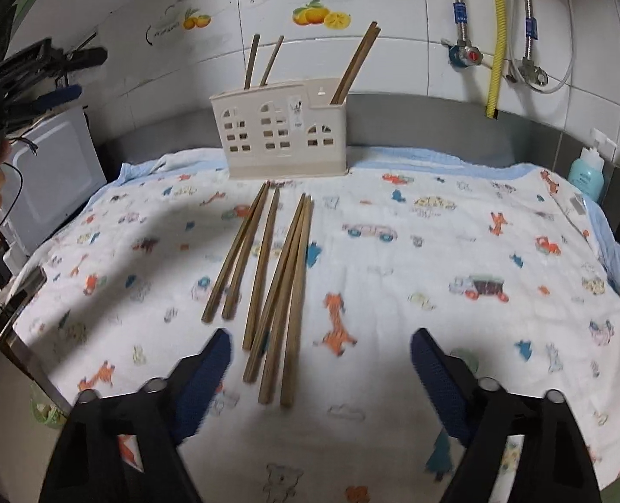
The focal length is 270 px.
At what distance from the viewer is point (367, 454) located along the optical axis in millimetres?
113

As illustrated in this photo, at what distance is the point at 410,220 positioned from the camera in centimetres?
27.6

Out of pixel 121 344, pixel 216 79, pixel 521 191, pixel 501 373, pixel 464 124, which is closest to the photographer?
pixel 501 373

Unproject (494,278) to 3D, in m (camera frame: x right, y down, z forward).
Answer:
(0.167, 0.023, 0.198)

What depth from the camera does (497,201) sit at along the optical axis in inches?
11.63

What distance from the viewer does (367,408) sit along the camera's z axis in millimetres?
135

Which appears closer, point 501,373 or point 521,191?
point 501,373

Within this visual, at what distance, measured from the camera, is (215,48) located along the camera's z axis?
1.239 ft

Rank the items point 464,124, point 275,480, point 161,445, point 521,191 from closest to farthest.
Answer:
point 161,445 → point 275,480 → point 521,191 → point 464,124

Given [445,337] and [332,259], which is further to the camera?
[332,259]

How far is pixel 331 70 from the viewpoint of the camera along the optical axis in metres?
0.39

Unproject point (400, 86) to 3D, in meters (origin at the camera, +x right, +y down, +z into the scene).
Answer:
(0.155, -0.291, 0.381)

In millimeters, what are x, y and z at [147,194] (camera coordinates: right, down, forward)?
(-307, -110, 427)

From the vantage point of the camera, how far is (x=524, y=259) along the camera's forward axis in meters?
0.21

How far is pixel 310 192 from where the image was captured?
0.34 meters

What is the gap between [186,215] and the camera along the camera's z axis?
337 millimetres

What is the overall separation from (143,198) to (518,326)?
0.56 metres

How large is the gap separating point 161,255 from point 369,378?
25.4 centimetres

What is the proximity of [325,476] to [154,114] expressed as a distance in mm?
687

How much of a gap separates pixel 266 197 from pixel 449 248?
0.761 ft

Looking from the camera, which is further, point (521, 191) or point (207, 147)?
point (207, 147)

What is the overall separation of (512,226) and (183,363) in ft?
1.13

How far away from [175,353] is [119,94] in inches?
25.98
